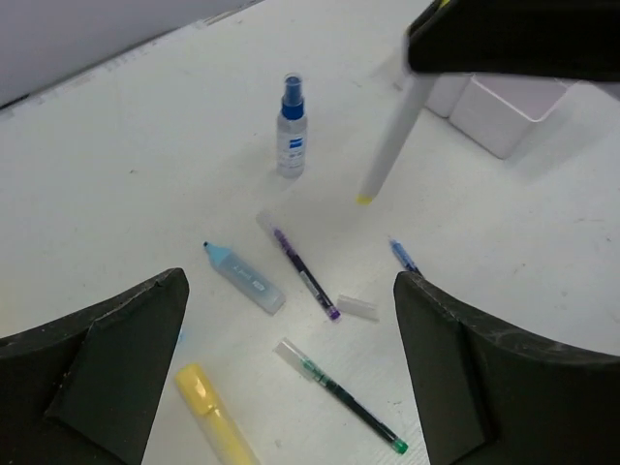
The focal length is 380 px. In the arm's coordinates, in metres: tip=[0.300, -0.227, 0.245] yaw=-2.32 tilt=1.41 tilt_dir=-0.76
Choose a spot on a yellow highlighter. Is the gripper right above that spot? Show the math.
Yellow highlighter: at (227, 441)
Spot straight below the gripper: (279, 379)
Offset right in the image ≈ -0.041 m
Offset up in the image ≈ -0.051 m
Image right, in the arm's axes = (cos(yaw), sin(yaw)) = (cos(-2.32), sin(-2.32)) = (-0.681, -0.732)
Image up, in the arm's axes = (-sin(yaw), cos(yaw)) = (0.732, -0.681)
Move = offset right · image right + offset up · image up = -0.041 · (-0.681, -0.732) + (-0.051) · (0.732, -0.681) = (-0.009, 0.065) m
Goal = tip + move = (0.300, -0.227) + (-0.009, 0.065) = (0.291, -0.162) m
Length of the move = √((-0.009)² + 0.065²) = 0.066 m
Lined up (within 0.02 m)? 0.066 ≥ 0.02, so no
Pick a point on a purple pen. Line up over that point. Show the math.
Purple pen: at (263, 218)
Spot straight below the gripper: (279, 379)
Offset right in the image ≈ -0.024 m
Offset up in the image ≈ 0.168 m
Image right, in the arm's axes = (cos(yaw), sin(yaw)) = (cos(-2.32), sin(-2.32)) = (-0.681, -0.732)
Image up, in the arm's axes = (-sin(yaw), cos(yaw)) = (0.732, -0.681)
Move = offset right · image right + offset up · image up = -0.024 · (-0.681, -0.732) + 0.168 · (0.732, -0.681) = (0.139, -0.097) m
Goal = tip + move = (0.300, -0.227) + (0.139, -0.097) = (0.439, -0.324) m
Length of the move = √(0.139² + (-0.097)²) = 0.169 m
Lined up before the move (within 0.02 m)? 0.169 ≥ 0.02, so no
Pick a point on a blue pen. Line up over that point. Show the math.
Blue pen: at (399, 251)
Spot straight below the gripper: (279, 379)
Offset right in the image ≈ 0.123 m
Offset up in the image ≈ 0.131 m
Image right, in the arm's axes = (cos(yaw), sin(yaw)) = (cos(-2.32), sin(-2.32)) = (-0.681, -0.732)
Image up, in the arm's axes = (-sin(yaw), cos(yaw)) = (0.732, -0.681)
Move = offset right · image right + offset up · image up = 0.123 · (-0.681, -0.732) + 0.131 · (0.732, -0.681) = (0.012, -0.179) m
Goal = tip + move = (0.300, -0.227) + (0.012, -0.179) = (0.312, -0.406) m
Length of the move = √(0.012² + (-0.179)²) = 0.179 m
Lined up before the move (within 0.02 m)? 0.179 ≥ 0.02, so no
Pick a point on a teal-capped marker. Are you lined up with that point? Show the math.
Teal-capped marker: at (225, 261)
Spot straight below the gripper: (279, 379)
Offset right in the image ≈ -0.059 m
Offset up in the image ≈ 0.110 m
Image right, in the arm's axes = (cos(yaw), sin(yaw)) = (cos(-2.32), sin(-2.32)) = (-0.681, -0.732)
Image up, in the arm's axes = (-sin(yaw), cos(yaw)) = (0.732, -0.681)
Move = offset right · image right + offset up · image up = -0.059 · (-0.681, -0.732) + 0.110 · (0.732, -0.681) = (0.121, -0.032) m
Goal = tip + move = (0.300, -0.227) + (0.121, -0.032) = (0.421, -0.259) m
Length of the move = √(0.121² + (-0.032)²) = 0.125 m
Lined up (within 0.02 m)? 0.125 ≥ 0.02, so no
